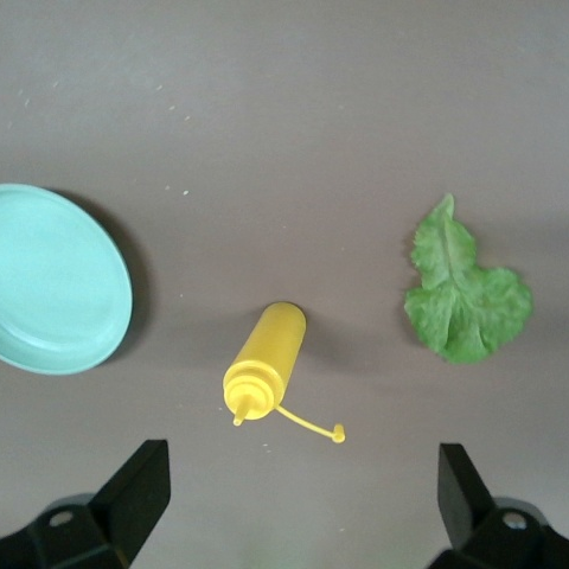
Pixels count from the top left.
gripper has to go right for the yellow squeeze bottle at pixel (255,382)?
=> no
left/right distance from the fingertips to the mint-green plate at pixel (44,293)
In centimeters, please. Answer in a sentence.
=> The lateral shift required before the jaws line up with the mint-green plate at pixel (44,293) is 29.7 centimeters left.
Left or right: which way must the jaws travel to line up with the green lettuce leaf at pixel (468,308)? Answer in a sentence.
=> In the photo, the green lettuce leaf at pixel (468,308) is found to the right of the gripper.
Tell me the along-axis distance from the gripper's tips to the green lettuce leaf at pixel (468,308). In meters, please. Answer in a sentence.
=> The gripper's remaining advance to be level with the green lettuce leaf at pixel (468,308) is 0.290 meters.
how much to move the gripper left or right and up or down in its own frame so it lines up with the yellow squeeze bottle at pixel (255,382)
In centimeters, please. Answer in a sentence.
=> The in-plane displacement from the gripper axis to the yellow squeeze bottle at pixel (255,382) amounts to 4.9 centimeters left and 3.1 centimeters down.
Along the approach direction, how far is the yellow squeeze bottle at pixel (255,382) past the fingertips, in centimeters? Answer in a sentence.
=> The approach depth from the fingertips to the yellow squeeze bottle at pixel (255,382) is about 17.2 centimeters.
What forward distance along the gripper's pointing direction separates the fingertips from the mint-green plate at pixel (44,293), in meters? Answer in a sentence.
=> The approach depth from the fingertips to the mint-green plate at pixel (44,293) is about 0.324 meters.
